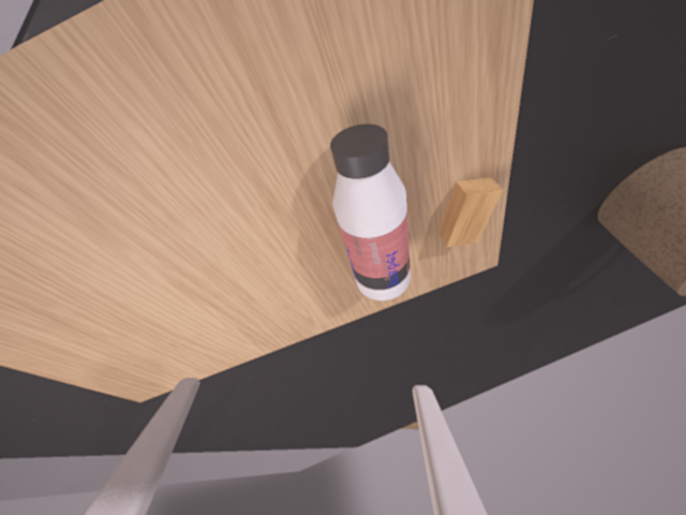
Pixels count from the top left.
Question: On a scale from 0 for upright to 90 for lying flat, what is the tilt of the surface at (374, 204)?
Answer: 69°.

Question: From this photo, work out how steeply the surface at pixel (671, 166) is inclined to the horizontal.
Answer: 87°.

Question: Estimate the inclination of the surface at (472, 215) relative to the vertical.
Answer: 90°.

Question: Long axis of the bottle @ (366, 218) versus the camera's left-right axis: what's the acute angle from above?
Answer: 78°.

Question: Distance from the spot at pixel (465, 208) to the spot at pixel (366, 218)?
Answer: 93 mm.

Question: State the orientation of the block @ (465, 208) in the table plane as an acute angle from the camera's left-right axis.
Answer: 89°.

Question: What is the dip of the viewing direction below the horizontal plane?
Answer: 40°.

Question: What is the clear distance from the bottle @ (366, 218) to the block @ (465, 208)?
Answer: 36 mm.

